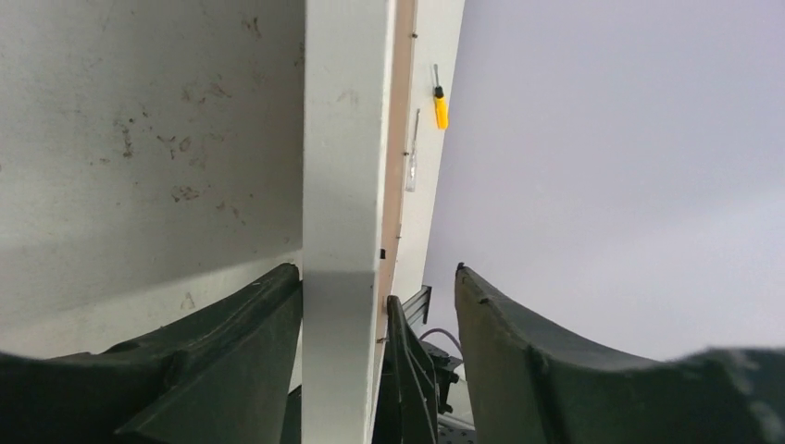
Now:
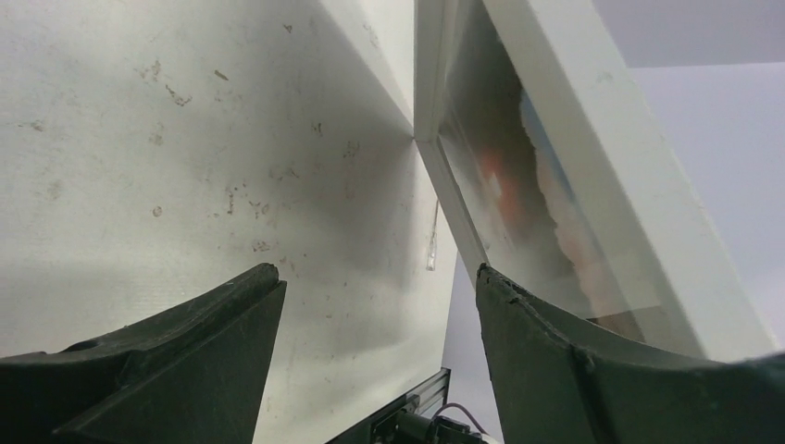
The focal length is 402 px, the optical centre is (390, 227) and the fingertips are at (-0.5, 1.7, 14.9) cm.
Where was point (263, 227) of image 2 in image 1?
[185, 169]
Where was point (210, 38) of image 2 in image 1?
out of view
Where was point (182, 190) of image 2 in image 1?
[33, 131]
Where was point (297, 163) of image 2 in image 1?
[226, 77]
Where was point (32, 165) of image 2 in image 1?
out of view
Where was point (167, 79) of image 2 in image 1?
out of view
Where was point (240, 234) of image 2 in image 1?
[149, 182]
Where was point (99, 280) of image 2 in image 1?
out of view
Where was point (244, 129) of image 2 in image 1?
[130, 34]
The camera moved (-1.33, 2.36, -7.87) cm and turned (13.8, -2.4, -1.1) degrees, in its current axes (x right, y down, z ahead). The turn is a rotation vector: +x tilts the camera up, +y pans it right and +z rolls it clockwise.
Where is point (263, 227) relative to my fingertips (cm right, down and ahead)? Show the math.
In image 1: (185, 169)
Lens distortion: small
Without the rotation = (185, 169) rotated by (-13.8, 2.4, 1.1) degrees = (207, 263)
Disparity in x = 207 - 263 = -56 px
Pixels from centre = 207 - 390 = -183 px
Depth = (focal length * move right - pixels from centre * move ahead) / disparity = (402 * (-1.33) - (-183) * (-7.87)) / (-56) = (-534.66 - 1440.21) / (-56) = -1974.87 / (-56) = 35.3 cm
Right of the camera = (x - centre x) * depth / focal length = (263 - 390) * 35.3 / 402 = -11.2 cm
Down from the camera = (y - centre y) * depth / focal length = (227 - 227) * 35.3 / 402 = 0.0 cm
From the fingertips = (right, down, depth) - fingertips = (-11.2, 0.0, 35.3) - (-0.5, 1.7, 14.9) = (-10.7, -1.7, 20.4) cm
Between the fingers? no
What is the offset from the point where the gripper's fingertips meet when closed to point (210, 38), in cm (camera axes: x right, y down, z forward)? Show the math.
In image 1: out of view, so can't triangulate
Depth ~ 28.0 cm
Right of the camera ~ -12.7 cm
Down from the camera ~ -13.3 cm
From the fingertips = (right, down, depth) - fingertips = (-12.7, -13.3, 28.0) - (-0.5, 1.7, 14.9) = (-12.2, -15.0, 13.1) cm
Between the fingers? no
